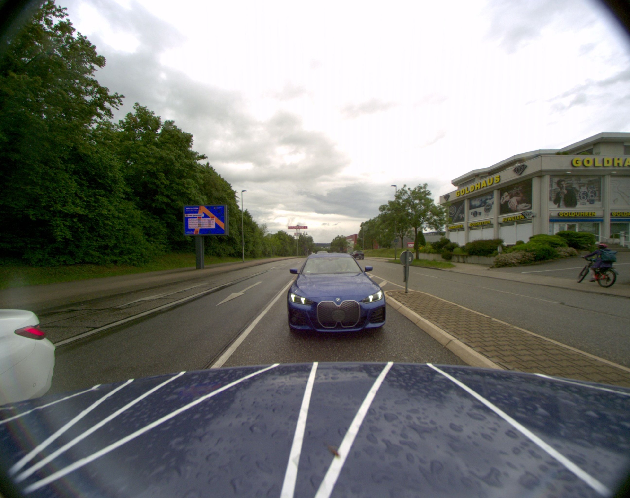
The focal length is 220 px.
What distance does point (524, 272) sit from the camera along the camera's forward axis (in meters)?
14.1

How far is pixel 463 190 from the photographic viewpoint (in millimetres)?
33025

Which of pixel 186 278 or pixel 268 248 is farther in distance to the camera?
pixel 268 248

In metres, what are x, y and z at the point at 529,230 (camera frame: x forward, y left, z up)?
(23.98, -23.13, 2.24)

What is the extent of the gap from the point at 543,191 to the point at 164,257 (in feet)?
129

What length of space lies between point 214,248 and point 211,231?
14.5 m

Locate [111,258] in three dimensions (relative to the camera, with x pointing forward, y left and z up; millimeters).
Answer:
(16217, 15019, -480)

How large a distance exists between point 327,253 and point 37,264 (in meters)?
22.0

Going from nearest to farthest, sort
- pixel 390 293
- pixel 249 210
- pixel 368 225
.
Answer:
pixel 390 293, pixel 249 210, pixel 368 225

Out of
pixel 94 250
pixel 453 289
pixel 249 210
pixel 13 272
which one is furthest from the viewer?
pixel 249 210

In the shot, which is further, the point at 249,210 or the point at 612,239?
the point at 249,210

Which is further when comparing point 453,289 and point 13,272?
point 13,272

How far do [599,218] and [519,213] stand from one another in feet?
22.0

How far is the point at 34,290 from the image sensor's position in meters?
9.71

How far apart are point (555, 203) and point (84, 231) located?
1599 inches

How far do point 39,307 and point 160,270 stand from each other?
470 inches

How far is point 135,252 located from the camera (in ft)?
58.9

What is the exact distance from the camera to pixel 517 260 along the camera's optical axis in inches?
640

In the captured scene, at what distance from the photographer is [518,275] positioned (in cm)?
1313

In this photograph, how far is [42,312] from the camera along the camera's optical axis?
657 centimetres

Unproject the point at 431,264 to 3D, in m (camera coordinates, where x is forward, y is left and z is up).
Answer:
(20.53, -10.66, -1.17)

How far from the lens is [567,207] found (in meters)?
22.7

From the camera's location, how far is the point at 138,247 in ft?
61.1
